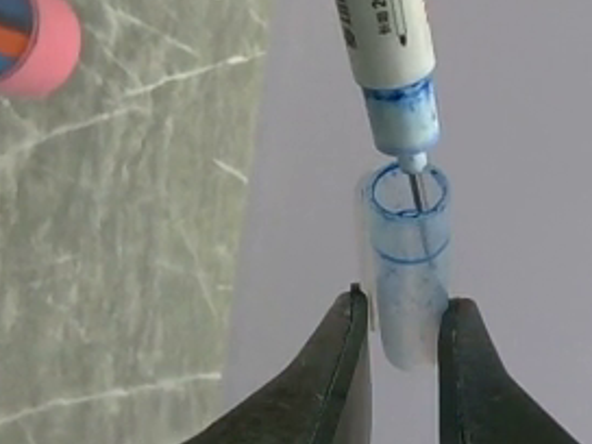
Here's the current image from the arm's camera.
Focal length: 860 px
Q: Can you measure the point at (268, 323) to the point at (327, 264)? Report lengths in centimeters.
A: About 6.5 cm.
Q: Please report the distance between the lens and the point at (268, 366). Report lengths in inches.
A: About 25.8 in.
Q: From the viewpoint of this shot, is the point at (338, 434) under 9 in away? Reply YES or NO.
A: YES.
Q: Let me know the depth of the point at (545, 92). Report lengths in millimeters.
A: About 558 mm.
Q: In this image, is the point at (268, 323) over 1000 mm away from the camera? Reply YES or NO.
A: NO.
